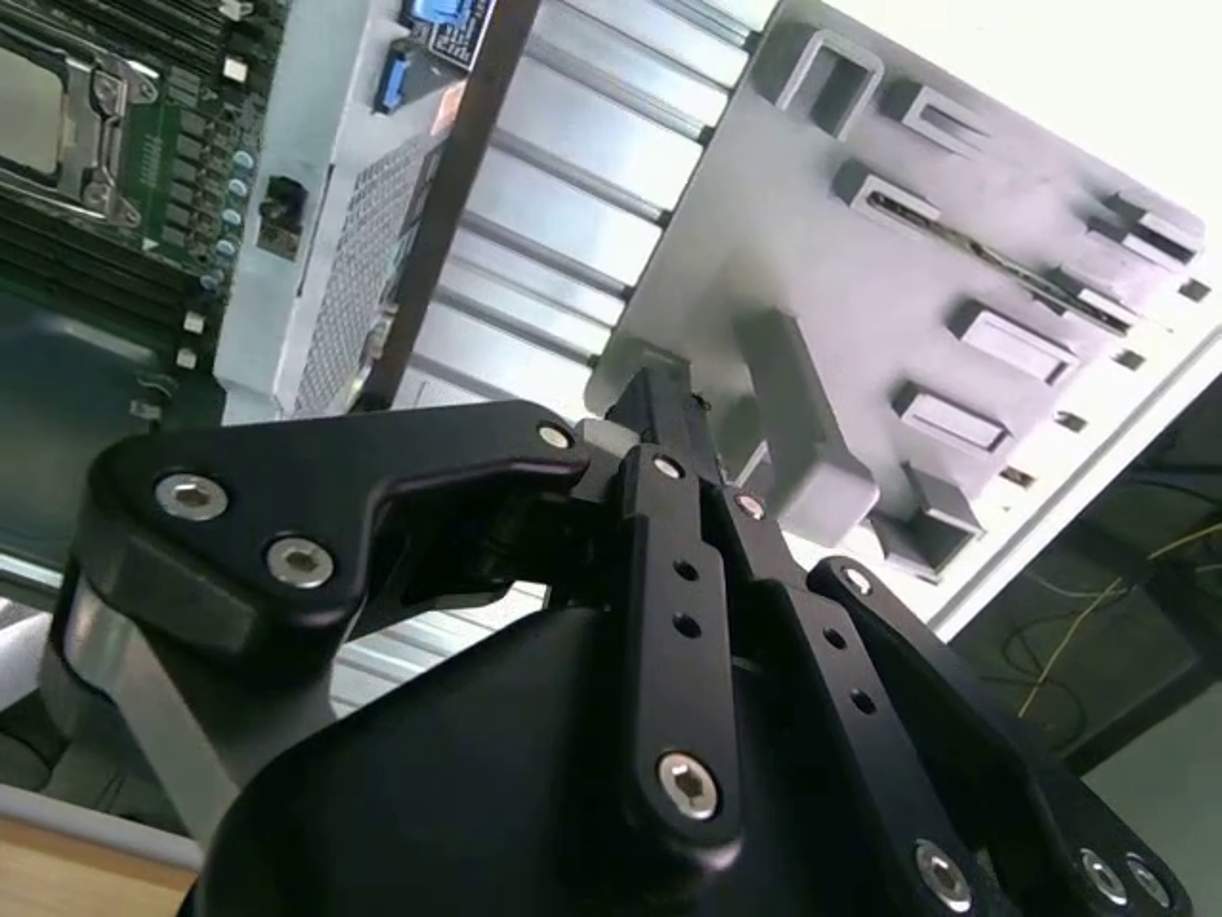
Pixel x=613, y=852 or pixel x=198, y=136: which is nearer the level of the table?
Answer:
pixel x=198, y=136
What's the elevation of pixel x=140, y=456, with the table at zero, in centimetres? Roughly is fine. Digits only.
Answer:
29
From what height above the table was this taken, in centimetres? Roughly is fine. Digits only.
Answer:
35
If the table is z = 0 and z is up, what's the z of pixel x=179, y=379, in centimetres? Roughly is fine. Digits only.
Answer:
3
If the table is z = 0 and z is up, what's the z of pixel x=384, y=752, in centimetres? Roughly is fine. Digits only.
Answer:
31
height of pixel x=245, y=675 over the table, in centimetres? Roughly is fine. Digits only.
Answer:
30
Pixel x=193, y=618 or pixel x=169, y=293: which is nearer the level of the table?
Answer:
pixel x=169, y=293
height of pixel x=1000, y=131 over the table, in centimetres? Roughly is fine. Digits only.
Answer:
0
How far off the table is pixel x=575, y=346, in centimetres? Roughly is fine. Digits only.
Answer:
0
